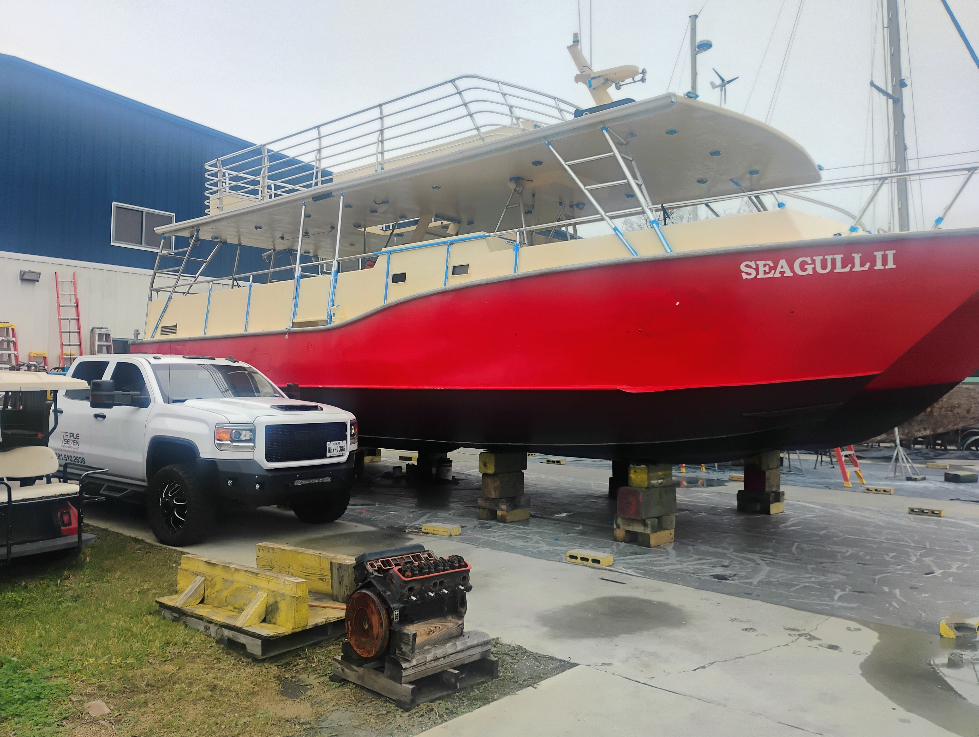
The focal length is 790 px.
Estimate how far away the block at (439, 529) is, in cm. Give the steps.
Endpoints: (421, 527), (460, 531)
Physical size ≈ 45.2 cm
Apparent size = √((460 − 421)² + (531 − 527)²) = 39 px
Distance = focal length × physical size ÷ apparent size = 790 × 45.2 ÷ 39 = 915.6 cm
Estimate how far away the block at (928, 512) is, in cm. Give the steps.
Endpoints: (908, 510), (944, 513)
Physical size ≈ 50.2 cm
Apparent size = √((944 − 908)² + (513 − 510)²) = 36 px
Distance = focal length × physical size ÷ apparent size = 790 × 50.2 ÷ 36 = 1101.6 cm
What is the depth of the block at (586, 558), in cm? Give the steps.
Endpoints: (565, 554), (613, 561)
Physical size ≈ 46.7 cm
Apparent size = √((613 − 565)² + (561 − 554)²) = 49 px
Distance = focal length × physical size ÷ apparent size = 790 × 46.7 ÷ 49 = 752.9 cm
